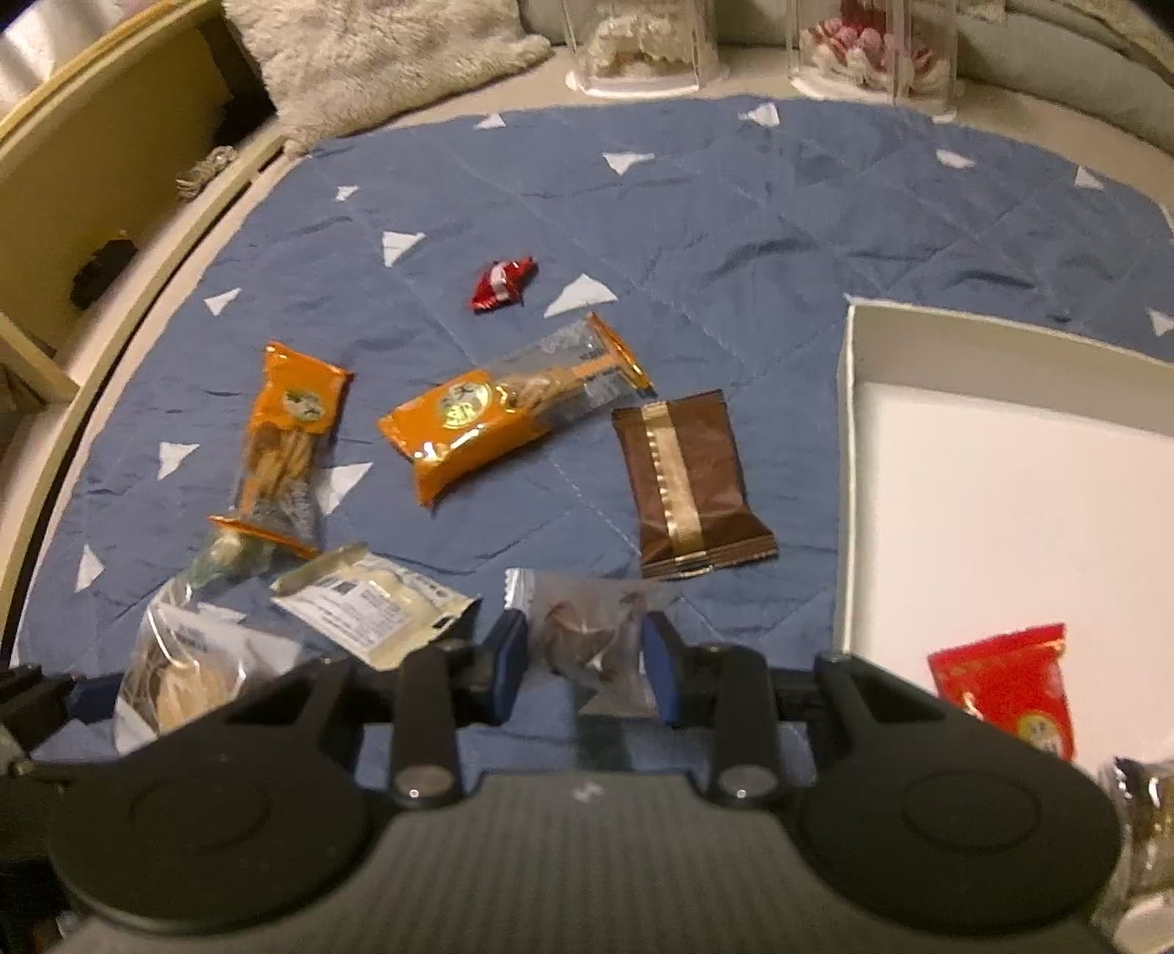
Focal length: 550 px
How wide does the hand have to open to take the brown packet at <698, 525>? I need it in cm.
4.7 centimetres

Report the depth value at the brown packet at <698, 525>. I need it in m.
0.218 metres

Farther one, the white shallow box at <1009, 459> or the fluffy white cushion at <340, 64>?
the fluffy white cushion

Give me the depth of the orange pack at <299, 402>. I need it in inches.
10.8 inches

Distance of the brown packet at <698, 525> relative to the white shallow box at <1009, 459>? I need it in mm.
163 millimetres

